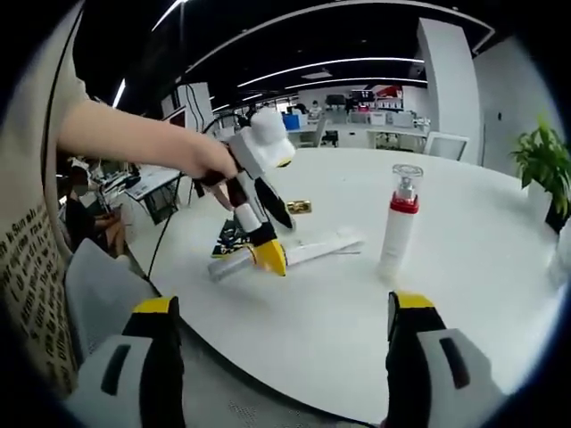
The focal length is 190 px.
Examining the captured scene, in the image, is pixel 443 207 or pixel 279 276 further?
pixel 443 207

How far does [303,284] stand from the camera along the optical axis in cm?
27.5

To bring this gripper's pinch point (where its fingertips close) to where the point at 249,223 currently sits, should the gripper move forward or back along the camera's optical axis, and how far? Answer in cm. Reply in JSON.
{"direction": "forward", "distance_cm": 7.9}

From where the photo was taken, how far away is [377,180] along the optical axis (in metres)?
0.583

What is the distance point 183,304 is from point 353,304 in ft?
0.888

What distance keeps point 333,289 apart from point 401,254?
0.111m

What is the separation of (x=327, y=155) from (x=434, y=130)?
225.6cm

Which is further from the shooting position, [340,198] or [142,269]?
[340,198]

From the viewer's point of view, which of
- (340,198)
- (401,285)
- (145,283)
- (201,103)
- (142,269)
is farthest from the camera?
(201,103)

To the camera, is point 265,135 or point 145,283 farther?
point 145,283

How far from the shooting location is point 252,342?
0.198m

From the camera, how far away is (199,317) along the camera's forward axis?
0.236 metres

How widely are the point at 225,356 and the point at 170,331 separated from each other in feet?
0.564

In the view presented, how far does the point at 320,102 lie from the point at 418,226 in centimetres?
601.6

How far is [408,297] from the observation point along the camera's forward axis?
0.080 m

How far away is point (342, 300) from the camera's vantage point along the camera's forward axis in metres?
0.236

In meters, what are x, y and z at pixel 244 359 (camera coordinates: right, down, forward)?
(-0.047, 0.178, 0.176)

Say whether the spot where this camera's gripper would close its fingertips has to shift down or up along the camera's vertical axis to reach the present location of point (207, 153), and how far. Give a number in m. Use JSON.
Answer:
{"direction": "up", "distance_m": 0.127}

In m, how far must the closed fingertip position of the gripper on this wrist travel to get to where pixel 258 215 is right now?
0.106

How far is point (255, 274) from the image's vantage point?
12.22 inches

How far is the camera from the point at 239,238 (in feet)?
1.337

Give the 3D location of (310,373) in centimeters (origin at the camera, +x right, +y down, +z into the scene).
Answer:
(3.0, 17.8, 15.2)

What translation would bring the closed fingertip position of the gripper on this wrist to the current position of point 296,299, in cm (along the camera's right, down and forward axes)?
(0.8, 6.8, 12.6)

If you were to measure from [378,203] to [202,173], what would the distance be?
422 mm

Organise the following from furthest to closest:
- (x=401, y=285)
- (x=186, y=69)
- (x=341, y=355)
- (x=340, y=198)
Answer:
(x=186, y=69), (x=340, y=198), (x=401, y=285), (x=341, y=355)

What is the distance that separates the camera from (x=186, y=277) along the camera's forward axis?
12.59 inches

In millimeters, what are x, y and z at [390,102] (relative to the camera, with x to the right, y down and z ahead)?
(3312, -3447, 4377)
